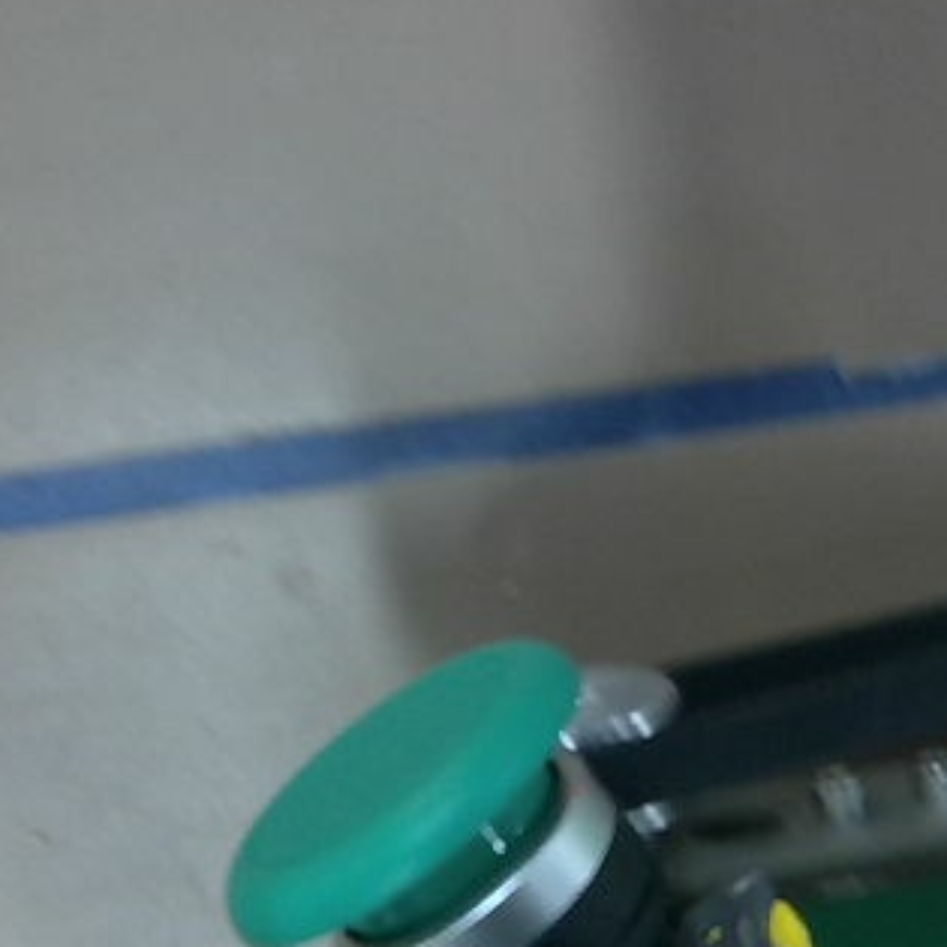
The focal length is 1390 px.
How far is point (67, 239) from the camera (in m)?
0.22
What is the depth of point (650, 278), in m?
0.23
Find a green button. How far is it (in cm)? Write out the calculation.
Location: (413, 813)
Opposite edges: (249, 940), (580, 680)
Size in the image = √((580 − 249)² + (940 − 680)²) = 421 px
Physical size ≈ 4.0 cm
Distance from the camera = focal length × physical size ÷ size in the image = 1390 × 4.0 ÷ 421 = 13.2 cm
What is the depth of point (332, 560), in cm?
23.3
